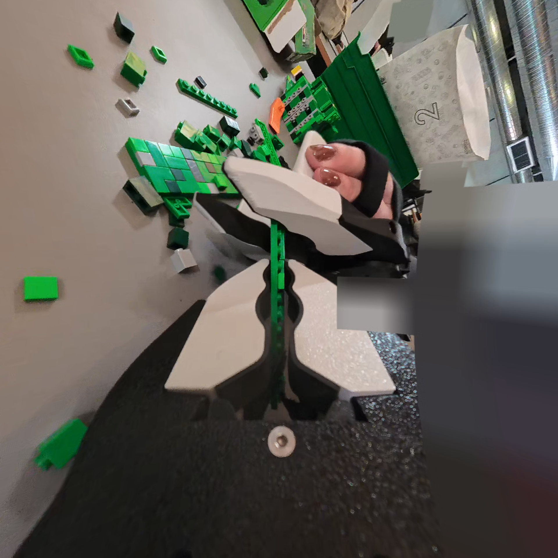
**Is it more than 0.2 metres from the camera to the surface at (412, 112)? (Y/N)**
Y.

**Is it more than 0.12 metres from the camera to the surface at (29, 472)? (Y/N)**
N.

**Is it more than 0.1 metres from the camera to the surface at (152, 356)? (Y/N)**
N.

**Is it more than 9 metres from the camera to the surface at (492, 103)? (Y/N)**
N.

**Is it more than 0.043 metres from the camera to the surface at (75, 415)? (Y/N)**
Y.

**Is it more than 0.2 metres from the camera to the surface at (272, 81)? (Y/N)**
Y.

